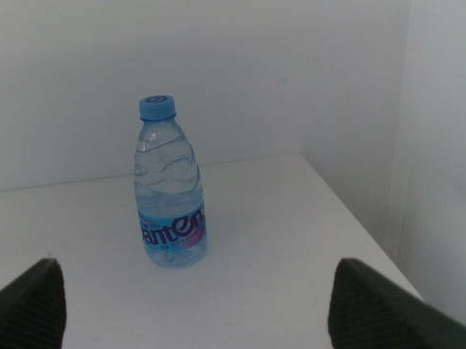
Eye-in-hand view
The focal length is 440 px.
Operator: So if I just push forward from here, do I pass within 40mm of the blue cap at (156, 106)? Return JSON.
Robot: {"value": true}
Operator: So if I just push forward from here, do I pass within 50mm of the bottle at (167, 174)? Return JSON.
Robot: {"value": false}
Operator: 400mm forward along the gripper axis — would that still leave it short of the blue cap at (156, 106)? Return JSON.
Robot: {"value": false}
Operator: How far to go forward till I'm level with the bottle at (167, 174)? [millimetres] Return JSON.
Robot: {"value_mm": 267}
